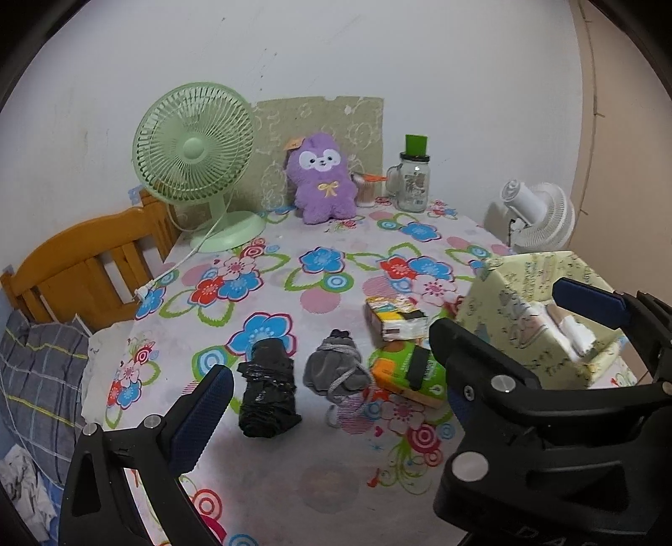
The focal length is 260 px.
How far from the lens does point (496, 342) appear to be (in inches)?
8.38

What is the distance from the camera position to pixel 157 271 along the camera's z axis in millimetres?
603

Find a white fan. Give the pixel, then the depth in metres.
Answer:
(542, 218), 0.620 metres

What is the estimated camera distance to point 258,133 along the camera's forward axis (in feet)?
1.64

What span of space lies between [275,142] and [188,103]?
284 mm

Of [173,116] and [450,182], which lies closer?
[173,116]

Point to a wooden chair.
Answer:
(84,269)

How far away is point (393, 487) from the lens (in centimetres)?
15.9

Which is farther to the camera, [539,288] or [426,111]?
[426,111]

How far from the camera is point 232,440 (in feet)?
0.63

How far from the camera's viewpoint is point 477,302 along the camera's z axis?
24.2cm

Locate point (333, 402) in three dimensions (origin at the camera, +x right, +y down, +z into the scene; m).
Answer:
(-0.005, 0.099, 0.221)

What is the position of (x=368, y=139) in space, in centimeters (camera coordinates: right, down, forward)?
(7.7, -39.7, 57.7)

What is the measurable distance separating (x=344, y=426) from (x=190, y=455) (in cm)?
16.0

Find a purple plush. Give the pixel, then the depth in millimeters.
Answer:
[321,179], 499 millimeters

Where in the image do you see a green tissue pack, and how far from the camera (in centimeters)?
(409, 374), 21.7 centimeters

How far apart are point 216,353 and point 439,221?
1.687 feet

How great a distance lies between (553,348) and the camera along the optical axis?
141 mm

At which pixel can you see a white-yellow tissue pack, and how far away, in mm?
(395,321), 243 mm

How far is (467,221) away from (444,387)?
48.2 centimetres

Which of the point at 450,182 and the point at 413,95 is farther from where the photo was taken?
the point at 450,182

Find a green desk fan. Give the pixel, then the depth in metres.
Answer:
(197, 164), 0.320 metres

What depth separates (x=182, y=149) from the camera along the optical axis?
0.29 m
